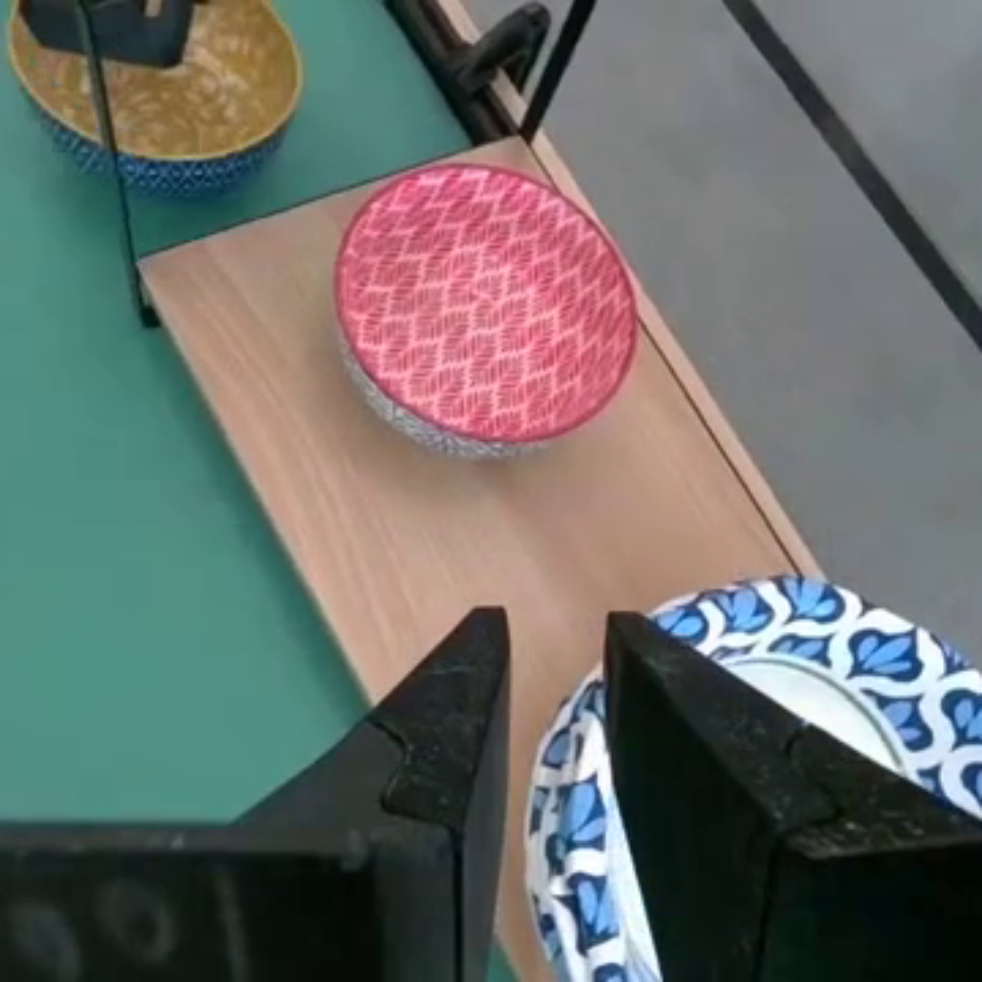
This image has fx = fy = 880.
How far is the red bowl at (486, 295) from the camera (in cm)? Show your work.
Real size ≈ 12.7 cm
Edges: (336, 309), (634, 309)
Size in pixels = 634 − 336 = 298 px
Depth = focal length × real size / size in pixels = 880 × 12.7 / 298 = 37.5 cm
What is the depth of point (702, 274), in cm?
158.0
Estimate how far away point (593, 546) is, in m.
0.39
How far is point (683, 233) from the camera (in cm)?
159.5
